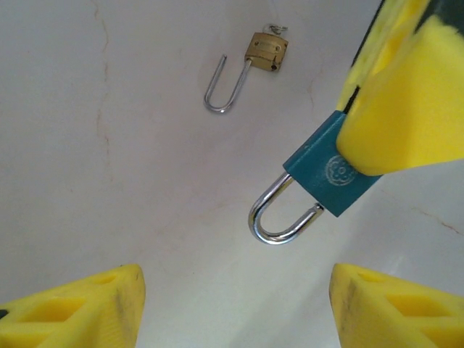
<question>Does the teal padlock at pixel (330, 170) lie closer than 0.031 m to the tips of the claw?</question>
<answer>No.</answer>
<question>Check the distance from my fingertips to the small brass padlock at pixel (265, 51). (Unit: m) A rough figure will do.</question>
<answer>0.19</answer>
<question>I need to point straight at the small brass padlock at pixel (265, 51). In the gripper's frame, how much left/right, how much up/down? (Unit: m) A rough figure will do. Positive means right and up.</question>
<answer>0.02, 0.06</answer>
